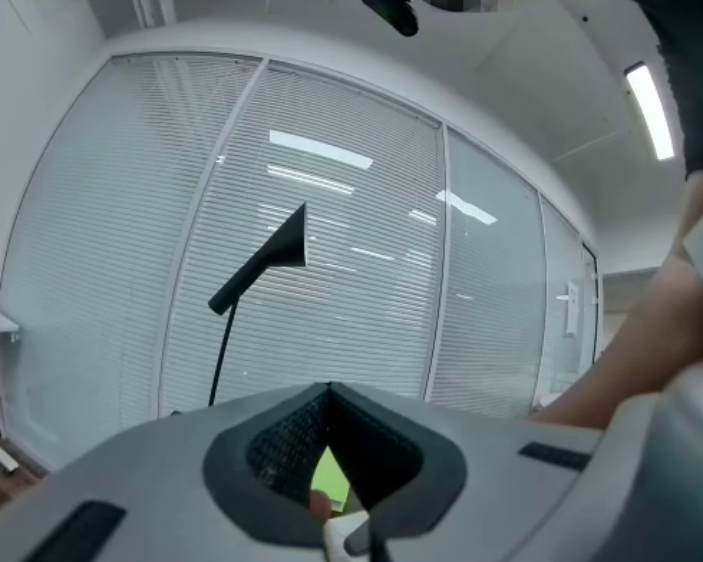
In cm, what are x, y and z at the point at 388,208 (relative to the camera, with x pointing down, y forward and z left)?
(-31.3, 91.1, -16.1)

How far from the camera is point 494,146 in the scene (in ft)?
4.26

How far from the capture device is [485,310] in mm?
1062

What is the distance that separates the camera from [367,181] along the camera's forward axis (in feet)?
2.92

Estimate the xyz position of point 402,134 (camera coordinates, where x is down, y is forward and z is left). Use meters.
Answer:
(-0.760, 0.995, -0.278)

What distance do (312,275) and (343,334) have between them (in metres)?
0.25

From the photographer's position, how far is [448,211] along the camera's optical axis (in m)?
1.02

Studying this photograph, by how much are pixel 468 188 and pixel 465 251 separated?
1.275 ft

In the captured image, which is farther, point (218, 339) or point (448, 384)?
point (448, 384)

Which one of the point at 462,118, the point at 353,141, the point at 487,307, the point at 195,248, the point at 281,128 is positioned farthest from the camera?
the point at 462,118

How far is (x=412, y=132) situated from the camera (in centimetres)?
102.3

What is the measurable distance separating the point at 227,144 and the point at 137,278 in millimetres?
626

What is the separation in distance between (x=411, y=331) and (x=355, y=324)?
258 mm

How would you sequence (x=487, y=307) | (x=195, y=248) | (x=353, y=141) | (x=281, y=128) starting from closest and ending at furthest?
(x=195, y=248) < (x=281, y=128) < (x=353, y=141) < (x=487, y=307)

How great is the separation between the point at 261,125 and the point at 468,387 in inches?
61.57

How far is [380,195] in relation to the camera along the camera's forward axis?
90.4cm

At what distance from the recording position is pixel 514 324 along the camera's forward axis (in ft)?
3.79

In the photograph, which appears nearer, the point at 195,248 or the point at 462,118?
the point at 195,248

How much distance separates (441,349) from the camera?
934 mm

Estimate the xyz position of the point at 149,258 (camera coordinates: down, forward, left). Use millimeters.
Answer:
(-80, 574, 706)

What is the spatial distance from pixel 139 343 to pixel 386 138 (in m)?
1.37

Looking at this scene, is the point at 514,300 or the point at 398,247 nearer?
the point at 398,247

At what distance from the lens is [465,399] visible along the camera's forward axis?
97.7 centimetres
